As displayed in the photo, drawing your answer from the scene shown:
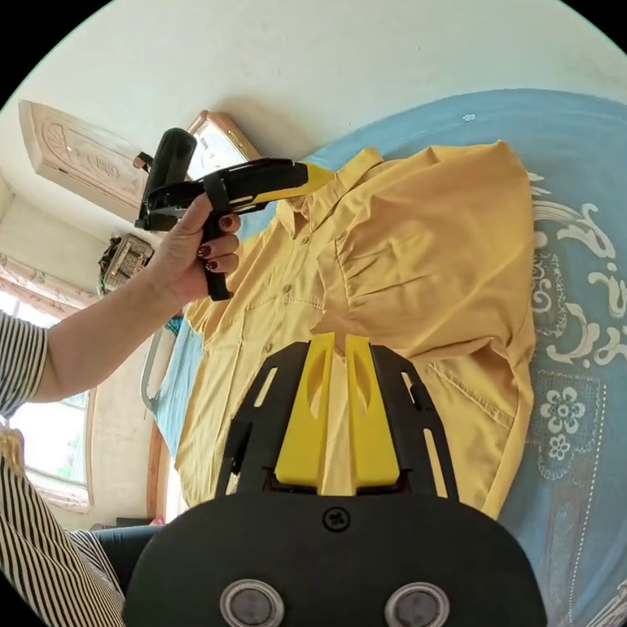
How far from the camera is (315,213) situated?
0.392 meters

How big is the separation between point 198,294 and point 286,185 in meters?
0.132

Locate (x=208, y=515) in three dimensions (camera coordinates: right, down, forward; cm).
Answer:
(-2.8, 4.8, 3.8)

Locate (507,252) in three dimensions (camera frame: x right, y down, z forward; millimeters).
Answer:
(169, -60, 152)

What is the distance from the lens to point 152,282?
0.186 m

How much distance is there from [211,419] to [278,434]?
433mm

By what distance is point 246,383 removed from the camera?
1.182ft

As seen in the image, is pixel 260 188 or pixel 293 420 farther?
pixel 260 188

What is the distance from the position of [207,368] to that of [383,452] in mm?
533

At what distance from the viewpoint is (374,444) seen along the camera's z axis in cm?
6.1

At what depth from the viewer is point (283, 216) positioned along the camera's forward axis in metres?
0.457

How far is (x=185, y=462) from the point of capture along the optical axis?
0.427 m

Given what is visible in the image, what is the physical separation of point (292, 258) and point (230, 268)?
0.212 m

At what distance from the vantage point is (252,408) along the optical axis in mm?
76

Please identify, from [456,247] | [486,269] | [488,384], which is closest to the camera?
[488,384]

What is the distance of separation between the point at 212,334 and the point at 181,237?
398 millimetres

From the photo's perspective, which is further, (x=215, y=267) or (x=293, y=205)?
(x=293, y=205)

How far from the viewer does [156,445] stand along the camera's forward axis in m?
2.389

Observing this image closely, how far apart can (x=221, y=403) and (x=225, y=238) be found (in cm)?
32.6

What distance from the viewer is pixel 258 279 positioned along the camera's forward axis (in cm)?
47.1

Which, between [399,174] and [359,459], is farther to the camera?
[399,174]

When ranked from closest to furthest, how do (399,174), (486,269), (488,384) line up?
1. (488,384)
2. (486,269)
3. (399,174)

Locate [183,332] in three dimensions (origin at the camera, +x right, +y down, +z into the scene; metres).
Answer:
(-0.488, 0.059, 0.780)
